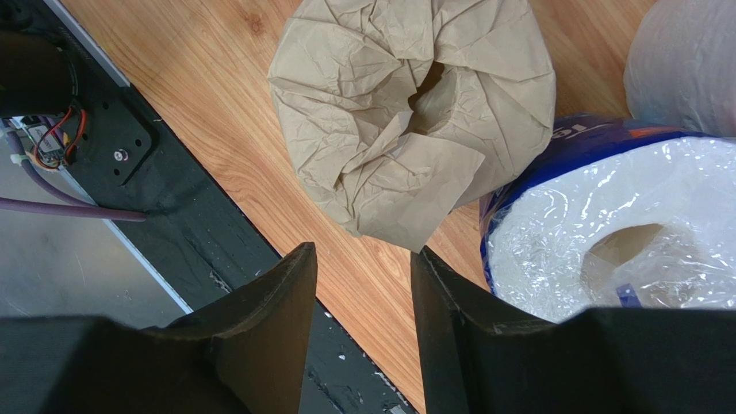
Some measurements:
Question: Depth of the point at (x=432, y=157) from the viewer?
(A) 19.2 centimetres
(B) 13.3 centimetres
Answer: B

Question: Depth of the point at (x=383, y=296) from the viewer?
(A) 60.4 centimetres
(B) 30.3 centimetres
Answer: B

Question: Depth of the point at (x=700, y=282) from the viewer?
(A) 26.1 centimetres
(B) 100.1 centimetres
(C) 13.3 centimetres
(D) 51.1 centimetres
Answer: C

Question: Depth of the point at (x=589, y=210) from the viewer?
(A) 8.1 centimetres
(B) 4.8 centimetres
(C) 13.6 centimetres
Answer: C

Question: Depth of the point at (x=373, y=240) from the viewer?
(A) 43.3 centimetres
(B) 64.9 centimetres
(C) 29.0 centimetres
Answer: C

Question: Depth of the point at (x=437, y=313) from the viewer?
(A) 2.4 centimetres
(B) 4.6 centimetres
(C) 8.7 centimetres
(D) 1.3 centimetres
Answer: C

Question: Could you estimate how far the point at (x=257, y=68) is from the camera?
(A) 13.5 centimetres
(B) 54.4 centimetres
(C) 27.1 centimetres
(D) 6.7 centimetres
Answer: C

